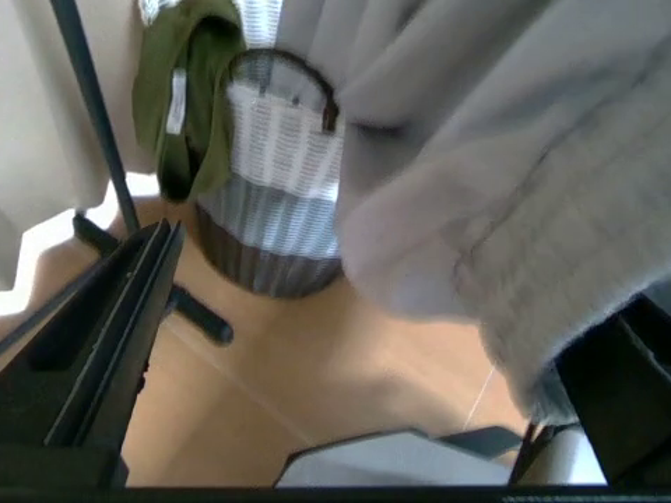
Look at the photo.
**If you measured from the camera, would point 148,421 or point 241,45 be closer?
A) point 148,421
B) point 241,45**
B) point 241,45

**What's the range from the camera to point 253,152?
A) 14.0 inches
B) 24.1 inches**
B) 24.1 inches

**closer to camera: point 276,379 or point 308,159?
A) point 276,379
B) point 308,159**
B) point 308,159

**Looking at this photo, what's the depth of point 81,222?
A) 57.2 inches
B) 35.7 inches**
B) 35.7 inches

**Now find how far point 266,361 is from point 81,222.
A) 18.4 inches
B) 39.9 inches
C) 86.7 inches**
A) 18.4 inches

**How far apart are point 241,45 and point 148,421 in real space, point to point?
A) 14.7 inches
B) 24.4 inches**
B) 24.4 inches

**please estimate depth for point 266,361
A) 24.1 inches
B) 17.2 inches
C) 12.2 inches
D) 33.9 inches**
D) 33.9 inches

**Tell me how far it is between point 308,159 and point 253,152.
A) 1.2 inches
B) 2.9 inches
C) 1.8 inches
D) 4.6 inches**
B) 2.9 inches

